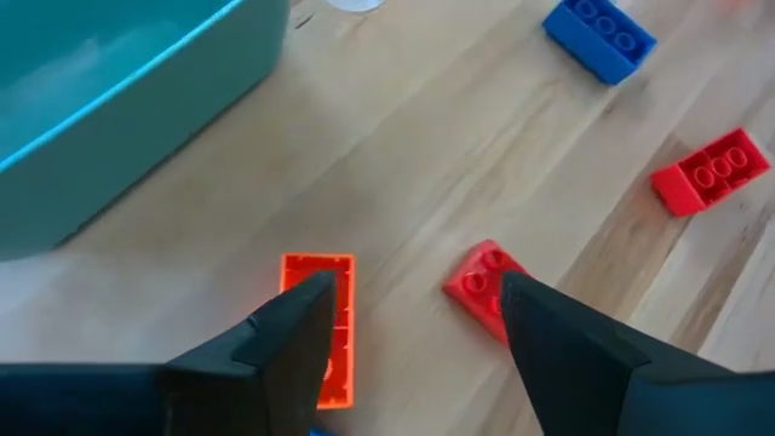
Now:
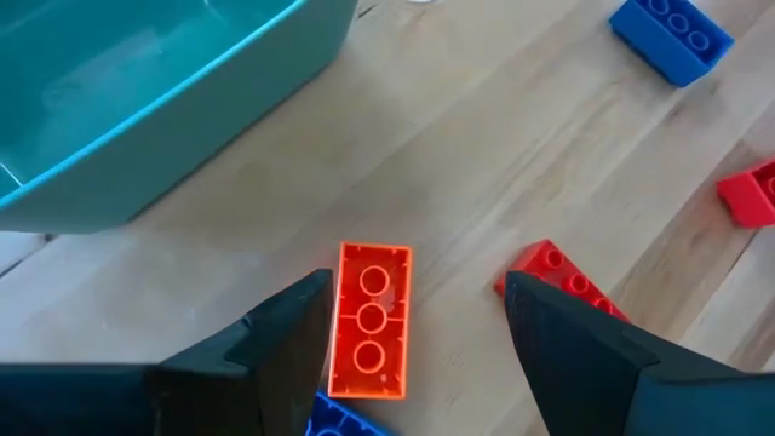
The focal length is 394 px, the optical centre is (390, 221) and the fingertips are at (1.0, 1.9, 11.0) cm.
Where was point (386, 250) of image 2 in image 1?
[329, 258]
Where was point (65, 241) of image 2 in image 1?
out of view
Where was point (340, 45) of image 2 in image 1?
[280, 51]
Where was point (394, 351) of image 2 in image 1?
[340, 359]
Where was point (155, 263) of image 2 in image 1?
[89, 288]
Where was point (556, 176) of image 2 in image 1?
[498, 177]
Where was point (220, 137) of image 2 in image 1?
[157, 153]
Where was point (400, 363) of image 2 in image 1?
[346, 372]
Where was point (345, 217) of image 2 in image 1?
[288, 229]
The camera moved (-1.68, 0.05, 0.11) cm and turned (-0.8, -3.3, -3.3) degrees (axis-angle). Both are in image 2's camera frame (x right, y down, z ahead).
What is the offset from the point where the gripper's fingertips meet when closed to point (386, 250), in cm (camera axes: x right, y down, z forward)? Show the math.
Match in image 1: (329, 258)
Lens distortion: small
With the camera's turn undone = (329, 258) rotated by (0.8, 3.3, 3.3) degrees = (350, 249)
Disparity in x = 350 - 386 = -36 px
Pixels from centre = 350 - 390 = -40 px
Depth = (focal length · move right - pixels from centre · move ahead) / disparity = (394 · (-1.68) - (-40) · 0.11) / (-36) = (-661.92 - (-4.4)) / (-36) = -657.52 / (-36) = 18.3 cm
Right of the camera = (x - centre x) · depth / focal length = (386 - 390) · 18.3 / 394 = -0.2 cm
Down from the camera = (y - centre y) · depth / focal length = (250 - 221) · 18.3 / 394 = 1.3 cm
Offset = (right, down, depth) - fingertips = (-0.2, 1.3, 18.3) - (1.0, 1.9, 11.0) = (-1.2, -0.6, 7.3) cm
Would the fingertips close on that exact spot? no
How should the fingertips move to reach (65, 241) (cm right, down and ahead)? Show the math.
Match in image 1: out of view, so can't triangulate
Depth by eye ≈ 17.6 cm
Right of the camera ≈ -14.7 cm
Down from the camera ≈ 0.9 cm
Offset = (right, down, depth) - fingertips = (-14.7, 0.9, 17.6) - (1.0, 1.9, 11.0) = (-15.7, -1.0, 6.6) cm
Would the fingertips close on that exact spot? no
